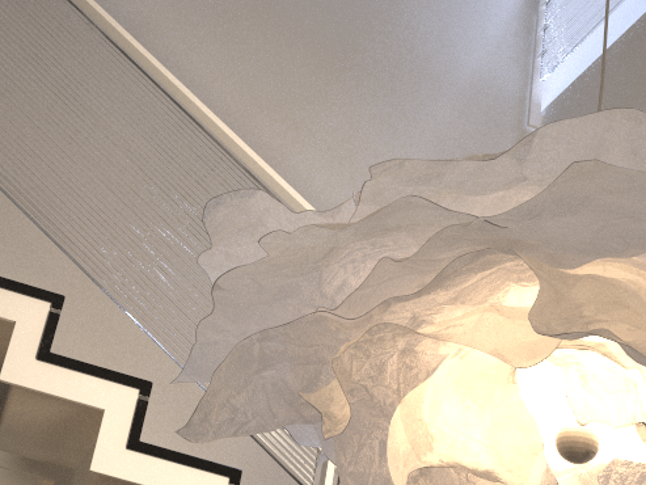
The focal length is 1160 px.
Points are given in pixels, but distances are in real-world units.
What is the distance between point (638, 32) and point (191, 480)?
2620mm

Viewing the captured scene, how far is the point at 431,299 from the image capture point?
151cm

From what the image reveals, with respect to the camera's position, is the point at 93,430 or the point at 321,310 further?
the point at 93,430

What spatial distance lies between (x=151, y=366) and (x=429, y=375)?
2.55 m

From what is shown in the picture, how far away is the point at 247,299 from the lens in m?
1.56

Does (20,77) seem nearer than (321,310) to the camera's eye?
No

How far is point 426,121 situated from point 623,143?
150 inches

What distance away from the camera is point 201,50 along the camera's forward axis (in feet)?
15.6

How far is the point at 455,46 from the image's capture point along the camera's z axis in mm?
5245

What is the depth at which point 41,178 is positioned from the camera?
10.5ft

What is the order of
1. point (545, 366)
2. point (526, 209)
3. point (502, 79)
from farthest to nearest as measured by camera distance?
1. point (502, 79)
2. point (545, 366)
3. point (526, 209)

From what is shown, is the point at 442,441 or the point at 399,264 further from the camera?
the point at 442,441

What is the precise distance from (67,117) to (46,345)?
691 mm

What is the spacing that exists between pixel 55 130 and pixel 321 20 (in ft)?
6.58

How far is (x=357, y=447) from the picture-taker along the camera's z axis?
176 cm

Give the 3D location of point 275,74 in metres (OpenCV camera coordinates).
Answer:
(-0.20, -0.70, 4.84)

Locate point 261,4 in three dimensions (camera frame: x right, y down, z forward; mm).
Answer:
(-264, -1015, 4956)

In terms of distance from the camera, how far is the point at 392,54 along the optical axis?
16.7 ft

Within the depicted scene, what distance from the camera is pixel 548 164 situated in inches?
49.3

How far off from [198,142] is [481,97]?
205 centimetres

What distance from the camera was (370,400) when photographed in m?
1.68

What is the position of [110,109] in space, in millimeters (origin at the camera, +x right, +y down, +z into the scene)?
(-626, -393, 3385)

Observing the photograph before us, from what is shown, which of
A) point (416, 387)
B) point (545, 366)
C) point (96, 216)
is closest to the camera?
point (545, 366)
